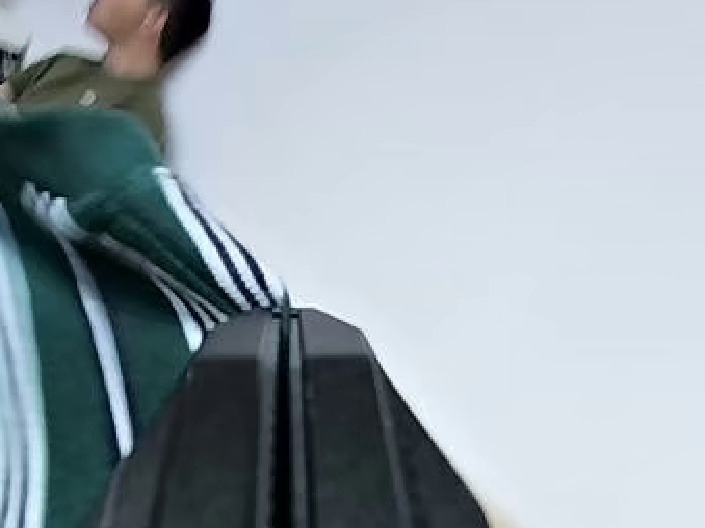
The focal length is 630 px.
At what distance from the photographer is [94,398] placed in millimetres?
111

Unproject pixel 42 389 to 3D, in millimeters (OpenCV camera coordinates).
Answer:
(-58, 24, 114)

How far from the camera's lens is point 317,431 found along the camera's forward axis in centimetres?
6.5

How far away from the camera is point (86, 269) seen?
0.119m

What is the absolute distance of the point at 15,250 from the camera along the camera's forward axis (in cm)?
12.4

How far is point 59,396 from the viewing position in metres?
0.113

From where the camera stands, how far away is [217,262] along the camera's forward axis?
0.102m

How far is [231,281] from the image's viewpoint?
0.100 metres

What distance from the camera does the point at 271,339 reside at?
3.07 inches

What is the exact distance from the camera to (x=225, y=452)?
62 mm
